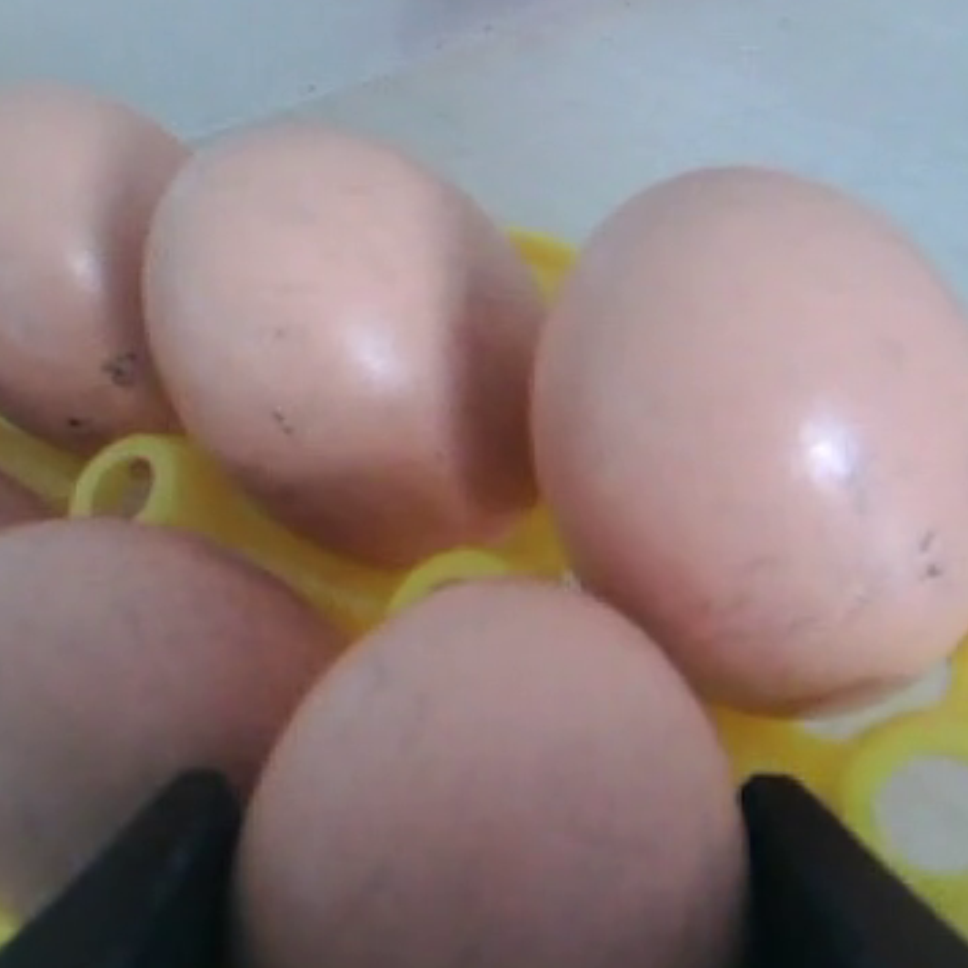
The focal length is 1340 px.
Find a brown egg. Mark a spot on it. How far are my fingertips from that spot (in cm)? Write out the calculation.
Where the fingertips would meet: pixel (489, 874), depth ≈ 12.0 cm
Brown egg: pixel (489, 884), depth ≈ 8.9 cm
Ahead = object depth - fingertip depth = 8.9 - 12.0 = -3.1 cm
Right of the fingertips ≈ 0.0 cm
Down from the fingertips ≈ -0.7 cm
Total distance = √(ahead² + right² + down²) = √((-3.1)² + 0.0² + (-0.7)²) = 3.2 cm
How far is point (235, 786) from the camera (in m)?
0.116
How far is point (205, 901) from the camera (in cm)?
10.1
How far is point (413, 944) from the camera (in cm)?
8.9
